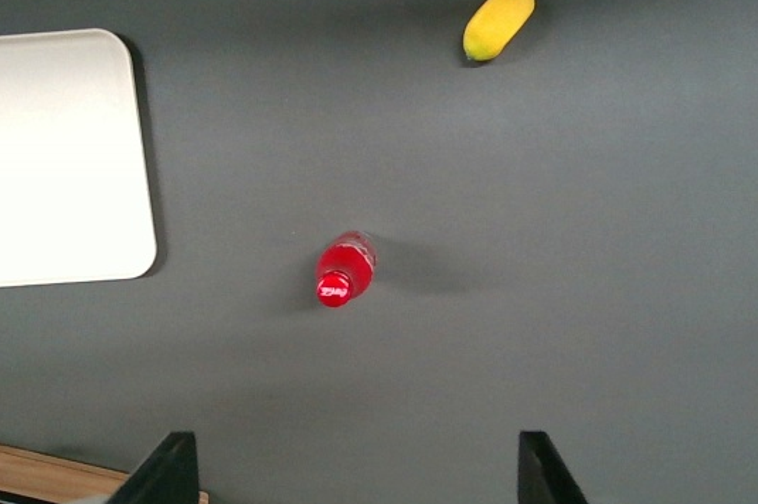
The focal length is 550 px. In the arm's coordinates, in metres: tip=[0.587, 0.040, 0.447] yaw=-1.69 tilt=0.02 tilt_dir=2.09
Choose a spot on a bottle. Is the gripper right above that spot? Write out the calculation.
Bottle: pixel (346, 264)
Where the gripper would land: (385, 245)
Gap right in the image: about -0.029 m
Gap up in the image: about 0.003 m
Image right, in the arm's axes = (cos(yaw), sin(yaw)) = (cos(-1.69), sin(-1.69)) = (-0.119, -0.993)
Image up, in the arm's axes = (-sin(yaw), cos(yaw)) = (0.993, -0.119)
Move = gap right * image right + gap up * image up = -0.029 * (-0.119, -0.993) + 0.003 * (0.993, -0.119) = (0.006, 0.028) m
New position = tip + move = (0.587, 0.040) + (0.006, 0.028) = (0.593, 0.068) m
Length of the move = sqrt(0.006^2 + 0.028^2) = 0.029 m
Lined up (within 0.02 m)? 0.029 >= 0.02, so no
